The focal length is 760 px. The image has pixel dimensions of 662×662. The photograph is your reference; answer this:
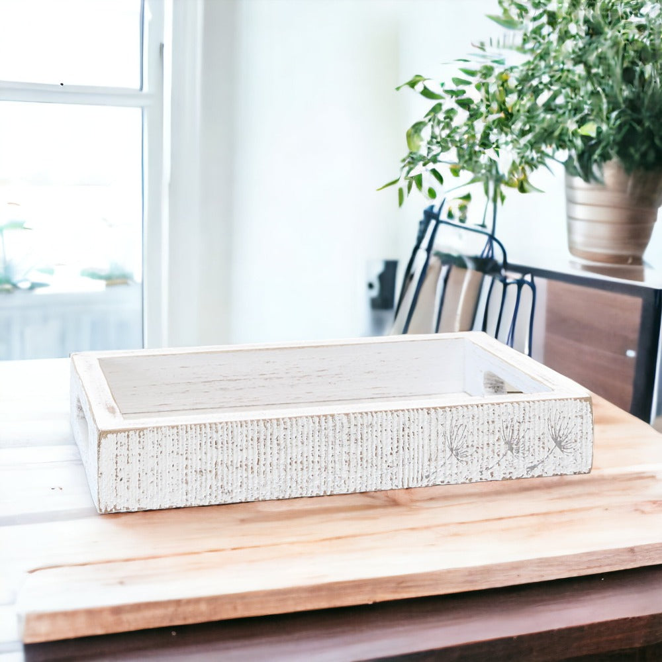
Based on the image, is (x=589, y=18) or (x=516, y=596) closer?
(x=516, y=596)

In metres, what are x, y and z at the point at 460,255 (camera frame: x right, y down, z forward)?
(0.29, -0.17, 1.72)

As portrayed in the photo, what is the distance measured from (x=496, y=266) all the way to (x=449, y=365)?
802 mm

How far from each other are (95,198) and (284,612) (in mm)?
2088

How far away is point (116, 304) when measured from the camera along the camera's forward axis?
245 centimetres

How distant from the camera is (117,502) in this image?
0.56 meters

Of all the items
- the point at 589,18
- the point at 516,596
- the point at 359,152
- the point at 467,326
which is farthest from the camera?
the point at 359,152

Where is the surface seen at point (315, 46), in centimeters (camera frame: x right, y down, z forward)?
(-5, -85, 228)

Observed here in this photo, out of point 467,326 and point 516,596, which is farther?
point 467,326

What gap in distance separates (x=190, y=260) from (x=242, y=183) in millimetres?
288

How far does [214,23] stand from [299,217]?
61 cm

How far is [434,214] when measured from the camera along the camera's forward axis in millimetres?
1949

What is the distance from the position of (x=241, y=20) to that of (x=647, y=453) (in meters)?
1.91

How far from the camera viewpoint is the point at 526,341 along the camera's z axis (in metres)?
1.45

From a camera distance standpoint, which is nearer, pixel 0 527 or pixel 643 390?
pixel 0 527

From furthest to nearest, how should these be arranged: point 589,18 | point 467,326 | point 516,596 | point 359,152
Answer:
1. point 359,152
2. point 467,326
3. point 589,18
4. point 516,596

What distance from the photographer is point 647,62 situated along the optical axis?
1119 millimetres

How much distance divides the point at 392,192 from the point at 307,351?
1643mm

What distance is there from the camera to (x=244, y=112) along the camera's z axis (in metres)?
2.28

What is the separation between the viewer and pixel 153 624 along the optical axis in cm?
44

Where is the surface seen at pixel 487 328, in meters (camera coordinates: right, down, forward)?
(0.32, -0.01, 1.57)

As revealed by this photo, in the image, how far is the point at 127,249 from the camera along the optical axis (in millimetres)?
2418

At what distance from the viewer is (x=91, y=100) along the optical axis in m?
2.27
